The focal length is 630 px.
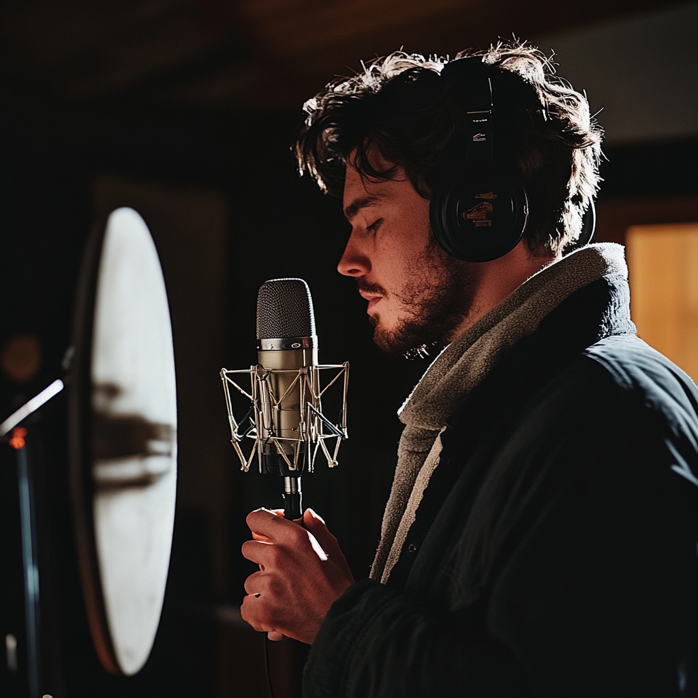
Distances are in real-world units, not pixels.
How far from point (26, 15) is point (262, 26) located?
0.66m

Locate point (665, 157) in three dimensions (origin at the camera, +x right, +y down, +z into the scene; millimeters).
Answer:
(1099, -666, 2193)

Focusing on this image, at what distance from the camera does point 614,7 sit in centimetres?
217

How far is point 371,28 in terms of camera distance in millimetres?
1966

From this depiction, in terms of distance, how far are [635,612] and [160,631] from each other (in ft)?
2.65

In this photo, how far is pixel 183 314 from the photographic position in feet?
4.95

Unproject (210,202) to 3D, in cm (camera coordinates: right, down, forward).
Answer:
(-38, -40, 173)

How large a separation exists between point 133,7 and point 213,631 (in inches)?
64.6

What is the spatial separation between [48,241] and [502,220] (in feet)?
3.18

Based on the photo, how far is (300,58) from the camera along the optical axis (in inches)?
79.7

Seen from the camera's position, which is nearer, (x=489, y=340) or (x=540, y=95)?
(x=489, y=340)

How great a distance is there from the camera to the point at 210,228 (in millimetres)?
1722

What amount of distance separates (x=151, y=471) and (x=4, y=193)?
0.86 metres

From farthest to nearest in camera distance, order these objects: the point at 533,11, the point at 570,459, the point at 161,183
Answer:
the point at 533,11
the point at 161,183
the point at 570,459

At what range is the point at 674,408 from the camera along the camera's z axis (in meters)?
0.61

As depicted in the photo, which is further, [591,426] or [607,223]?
[607,223]

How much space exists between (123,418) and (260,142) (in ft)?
4.26

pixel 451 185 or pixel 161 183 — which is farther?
pixel 161 183

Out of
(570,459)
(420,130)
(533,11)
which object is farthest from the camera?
(533,11)

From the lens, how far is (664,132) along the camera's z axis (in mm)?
2211

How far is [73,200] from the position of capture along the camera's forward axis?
1.32 m

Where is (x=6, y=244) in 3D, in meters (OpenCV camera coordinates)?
(-0.74, -0.22, 1.36)

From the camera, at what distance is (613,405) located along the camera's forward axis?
60cm
